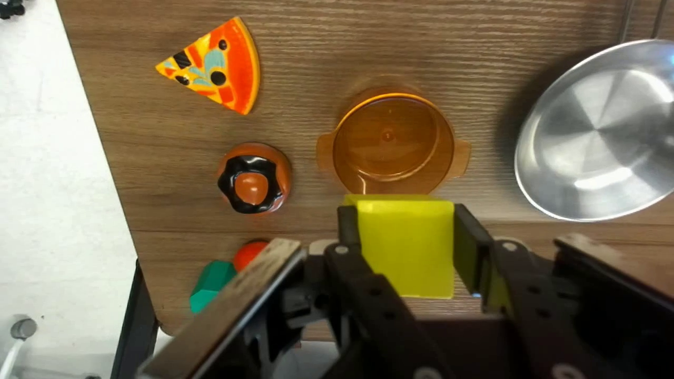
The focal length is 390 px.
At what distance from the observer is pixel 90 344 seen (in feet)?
4.79

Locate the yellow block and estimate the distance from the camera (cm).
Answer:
(406, 256), 15.8 cm

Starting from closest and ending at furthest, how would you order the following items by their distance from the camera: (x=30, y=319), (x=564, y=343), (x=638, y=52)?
(x=564, y=343) → (x=638, y=52) → (x=30, y=319)

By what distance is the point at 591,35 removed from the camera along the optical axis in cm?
25.6

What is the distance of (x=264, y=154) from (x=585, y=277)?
0.22 m

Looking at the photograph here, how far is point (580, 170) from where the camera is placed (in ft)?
0.98

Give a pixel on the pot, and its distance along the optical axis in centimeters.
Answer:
(393, 145), 29.7 centimeters

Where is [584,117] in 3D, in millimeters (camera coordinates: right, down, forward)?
(180, -52, 279)

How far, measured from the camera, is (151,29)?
26.5 centimetres

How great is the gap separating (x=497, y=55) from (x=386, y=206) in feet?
0.56

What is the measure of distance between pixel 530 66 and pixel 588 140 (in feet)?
0.25

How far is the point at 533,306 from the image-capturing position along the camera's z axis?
0.09 meters

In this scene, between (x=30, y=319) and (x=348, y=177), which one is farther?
(x=30, y=319)

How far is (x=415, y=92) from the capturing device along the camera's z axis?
0.912ft

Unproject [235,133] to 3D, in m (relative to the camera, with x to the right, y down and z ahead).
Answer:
(-0.078, -0.043, 0.300)

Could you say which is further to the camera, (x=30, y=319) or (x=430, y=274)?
(x=30, y=319)

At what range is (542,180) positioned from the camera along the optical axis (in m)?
0.30

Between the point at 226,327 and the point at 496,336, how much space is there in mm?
63

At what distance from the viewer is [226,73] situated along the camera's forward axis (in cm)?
26.3
